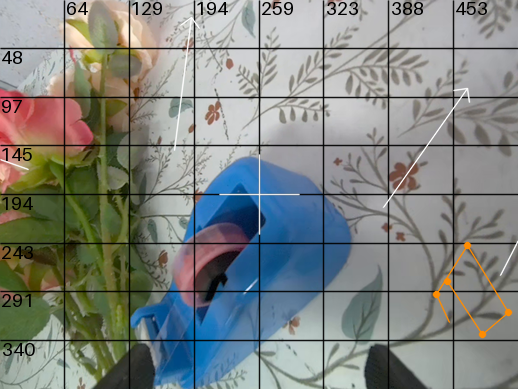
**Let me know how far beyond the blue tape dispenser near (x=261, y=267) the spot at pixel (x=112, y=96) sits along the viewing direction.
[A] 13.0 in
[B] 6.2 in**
[B]

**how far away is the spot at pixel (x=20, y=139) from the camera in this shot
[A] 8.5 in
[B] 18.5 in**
[A]

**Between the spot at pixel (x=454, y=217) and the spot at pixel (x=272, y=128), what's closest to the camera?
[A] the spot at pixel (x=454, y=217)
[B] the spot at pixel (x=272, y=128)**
[A]

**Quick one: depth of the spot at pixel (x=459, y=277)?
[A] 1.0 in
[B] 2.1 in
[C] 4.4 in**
[C]

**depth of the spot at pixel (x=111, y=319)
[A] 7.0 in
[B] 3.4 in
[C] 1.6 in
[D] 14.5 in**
[A]

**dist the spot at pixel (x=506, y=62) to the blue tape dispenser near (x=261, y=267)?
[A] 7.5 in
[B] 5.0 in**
[B]

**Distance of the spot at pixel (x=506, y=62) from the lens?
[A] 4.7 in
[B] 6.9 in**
[A]

